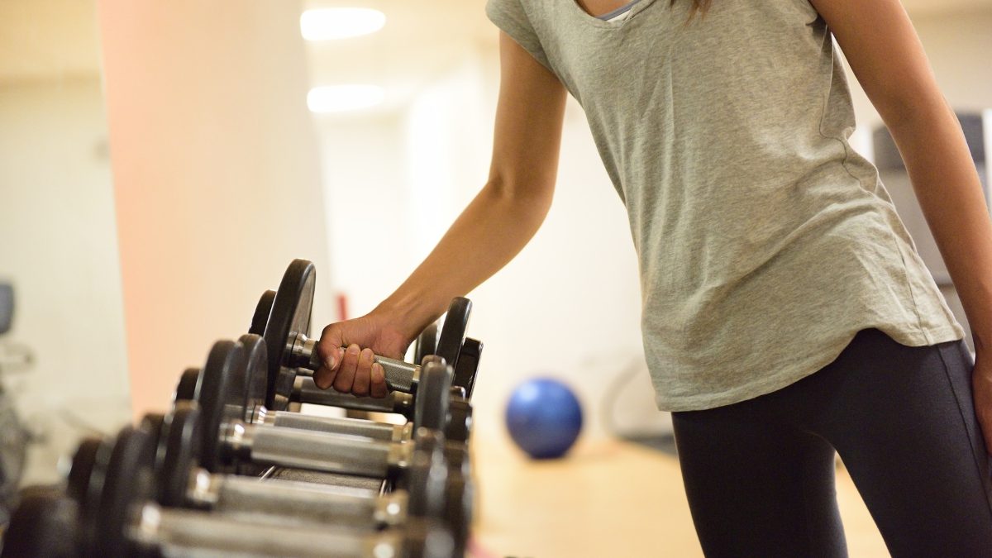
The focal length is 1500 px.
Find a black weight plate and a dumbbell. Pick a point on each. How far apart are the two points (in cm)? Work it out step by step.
Black weight plate: pixel (287, 326), depth: about 204.7 cm
Dumbbell: pixel (212, 531), depth: about 150.9 cm
Gap in the image plane: about 18.9 cm
Depth gap = 204.7 - 150.9 = 53.8 cm
Distance = sqrt(gap in the image plane^2 + depth gap^2) = sqrt(18.9^2 + 53.8^2) = 57.0 cm
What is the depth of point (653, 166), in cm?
221.4
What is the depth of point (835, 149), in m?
2.10
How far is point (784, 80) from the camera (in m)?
2.10
